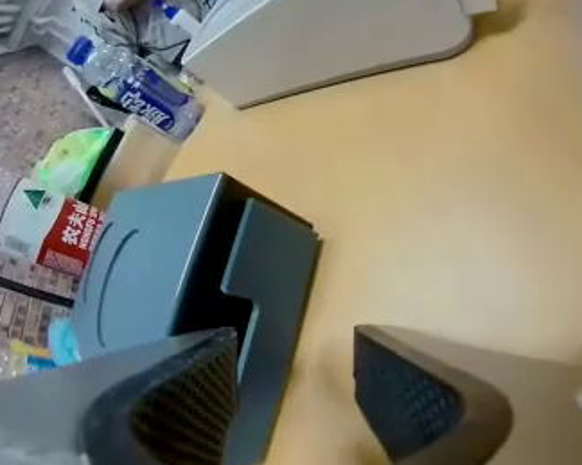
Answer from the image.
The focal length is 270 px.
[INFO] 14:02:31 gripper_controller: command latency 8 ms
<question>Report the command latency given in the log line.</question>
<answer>The command latency is 8 ms.</answer>
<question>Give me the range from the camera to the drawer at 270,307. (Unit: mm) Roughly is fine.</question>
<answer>Approximately 126 mm.</answer>
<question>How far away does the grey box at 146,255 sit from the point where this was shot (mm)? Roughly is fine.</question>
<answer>About 143 mm.</answer>
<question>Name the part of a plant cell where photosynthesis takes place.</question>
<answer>The chloroplast.</answer>
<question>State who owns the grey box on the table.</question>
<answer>The photo can't show who owns the grey box, so I can't tell.</answer>
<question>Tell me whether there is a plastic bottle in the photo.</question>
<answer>Yes, there is.</answer>
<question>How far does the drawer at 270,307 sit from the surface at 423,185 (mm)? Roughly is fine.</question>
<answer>Best guess: 90 mm.</answer>
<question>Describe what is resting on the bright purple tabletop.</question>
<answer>The tabletop is not purple but a light wood or tan colour, and a grey box rests on it.</answer>
